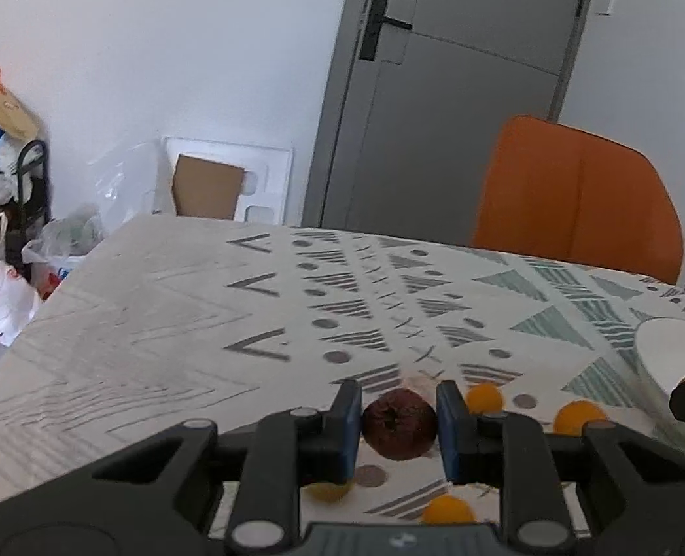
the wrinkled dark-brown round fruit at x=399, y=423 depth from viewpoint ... 12.8 cm
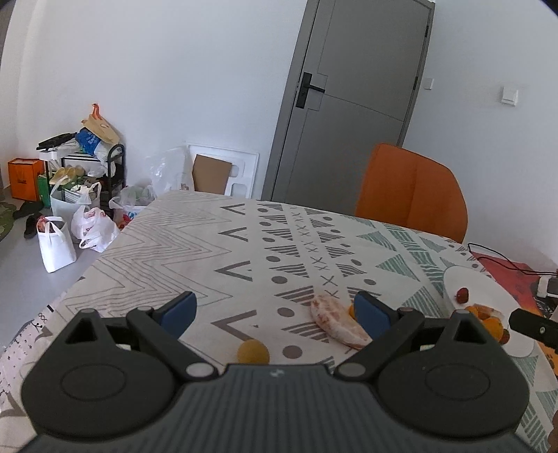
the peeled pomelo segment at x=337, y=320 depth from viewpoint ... 23.8 cm
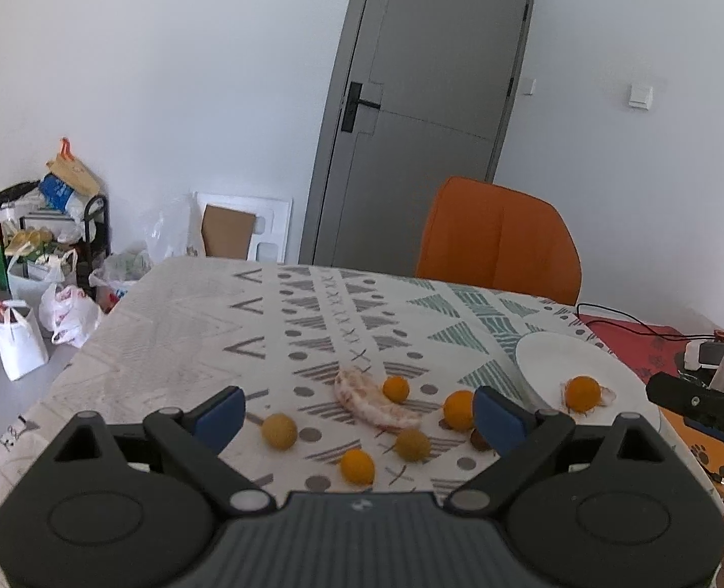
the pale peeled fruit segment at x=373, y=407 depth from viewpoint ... 29.6 cm
